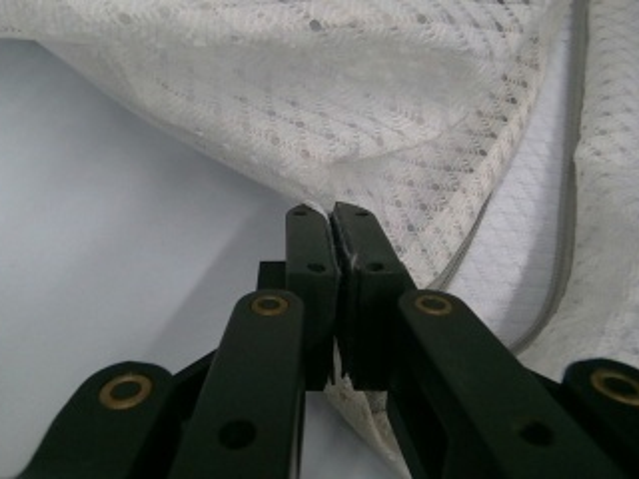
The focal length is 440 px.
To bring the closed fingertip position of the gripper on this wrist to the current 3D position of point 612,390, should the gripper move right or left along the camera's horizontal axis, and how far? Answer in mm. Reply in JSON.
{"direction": "right", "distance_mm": 35}

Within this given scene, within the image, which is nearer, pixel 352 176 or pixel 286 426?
pixel 286 426

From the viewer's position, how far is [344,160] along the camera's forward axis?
4.52 inches

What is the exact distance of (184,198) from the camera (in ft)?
0.396

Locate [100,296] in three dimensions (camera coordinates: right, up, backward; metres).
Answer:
(-0.057, -0.015, -0.109)

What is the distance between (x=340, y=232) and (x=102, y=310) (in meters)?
0.065

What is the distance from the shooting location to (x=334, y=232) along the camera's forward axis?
0.323 feet

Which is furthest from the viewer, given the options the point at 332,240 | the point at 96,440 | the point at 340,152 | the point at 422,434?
the point at 340,152

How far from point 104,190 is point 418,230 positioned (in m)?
0.087

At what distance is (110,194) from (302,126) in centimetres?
5.6

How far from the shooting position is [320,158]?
112 mm

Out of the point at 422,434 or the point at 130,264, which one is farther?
the point at 130,264

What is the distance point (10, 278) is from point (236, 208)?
0.060 m

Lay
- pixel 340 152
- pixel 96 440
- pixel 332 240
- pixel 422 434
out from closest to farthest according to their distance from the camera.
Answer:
1. pixel 96 440
2. pixel 422 434
3. pixel 332 240
4. pixel 340 152

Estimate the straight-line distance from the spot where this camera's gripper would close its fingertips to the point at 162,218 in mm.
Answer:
49

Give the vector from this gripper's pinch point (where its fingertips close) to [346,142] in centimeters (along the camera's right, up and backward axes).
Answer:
(0.3, 2.8, -0.3)

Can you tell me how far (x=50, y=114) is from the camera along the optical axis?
4.63 inches

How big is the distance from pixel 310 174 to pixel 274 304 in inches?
1.92

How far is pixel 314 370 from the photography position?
80mm

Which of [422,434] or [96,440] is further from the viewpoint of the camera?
[422,434]

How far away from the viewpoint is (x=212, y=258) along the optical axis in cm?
11.8

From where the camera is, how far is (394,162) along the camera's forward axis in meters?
0.122

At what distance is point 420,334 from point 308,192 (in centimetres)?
5.7

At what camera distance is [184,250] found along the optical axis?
0.117m

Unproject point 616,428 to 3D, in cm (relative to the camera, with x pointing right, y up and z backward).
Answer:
(3.5, -2.2, -5.2)

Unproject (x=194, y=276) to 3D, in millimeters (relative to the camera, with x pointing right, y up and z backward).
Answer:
(-34, -10, -116)

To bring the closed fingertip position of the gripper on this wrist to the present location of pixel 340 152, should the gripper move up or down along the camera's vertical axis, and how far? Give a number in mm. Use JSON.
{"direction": "up", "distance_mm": 25}
